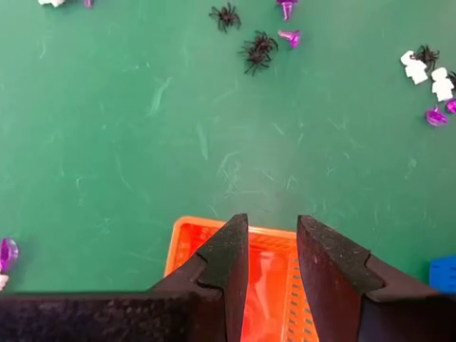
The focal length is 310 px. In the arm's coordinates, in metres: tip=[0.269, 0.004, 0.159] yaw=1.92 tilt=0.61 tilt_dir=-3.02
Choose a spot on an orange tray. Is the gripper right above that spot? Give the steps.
Orange tray: pixel (277, 319)
Going straight down, the gripper lands at: (229, 241)
Offset right in the image ≈ 0.041 m
Offset up in the image ≈ -0.065 m
Image right, in the arm's axes = (cos(yaw), sin(yaw)) = (cos(1.92), sin(1.92)) = (-0.342, 0.940)
Image up, in the arm's axes = (-sin(yaw), cos(yaw)) = (-0.940, -0.342)
Move = offset right × image right + offset up × image up = 0.041 × (-0.342, 0.940) + (-0.065) × (-0.940, -0.342) = (0.047, 0.061) m
New position = tip + move = (0.269, 0.004) + (0.047, 0.061) = (0.316, 0.065) m
Length of the move = √(0.047² + 0.061²) = 0.077 m
Lined up (within 0.02 m)? 0.077 ≥ 0.02, so no
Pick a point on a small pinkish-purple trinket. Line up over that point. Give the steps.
Small pinkish-purple trinket: pixel (291, 36)
Going straight down, the gripper lands at: (229, 241)
Offset right in the image ≈ 0.062 m
Offset up in the image ≈ 0.204 m
Image right, in the arm's axes = (cos(yaw), sin(yaw)) = (cos(1.92), sin(1.92)) = (-0.342, 0.940)
Image up, in the arm's axes = (-sin(yaw), cos(yaw)) = (-0.940, -0.342)
Move = offset right × image right + offset up × image up = 0.062 × (-0.342, 0.940) + 0.204 × (-0.940, -0.342) = (-0.213, -0.011) m
New position = tip + move = (0.269, 0.004) + (-0.213, -0.011) = (0.056, -0.007) m
Length of the move = √((-0.213)² + (-0.011)²) = 0.213 m
Lined up to begin with (within 0.02 m)? 0.213 ≥ 0.02, so no
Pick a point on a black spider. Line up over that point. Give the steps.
Black spider: pixel (227, 17)
Going straight down, the gripper lands at: (229, 241)
Offset right in the image ≈ -0.004 m
Offset up in the image ≈ 0.220 m
Image right, in the arm's axes = (cos(yaw), sin(yaw)) = (cos(1.92), sin(1.92)) = (-0.342, 0.940)
Image up, in the arm's axes = (-sin(yaw), cos(yaw)) = (-0.940, -0.342)
Move = offset right × image right + offset up × image up = -0.004 × (-0.342, 0.940) + 0.220 × (-0.940, -0.342) = (-0.205, -0.079) m
New position = tip + move = (0.269, 0.004) + (-0.205, -0.079) = (0.064, -0.075) m
Length of the move = √((-0.205)² + (-0.079)²) = 0.220 m
Lined up to begin with (within 0.02 m)? 0.220 ≥ 0.02, so no
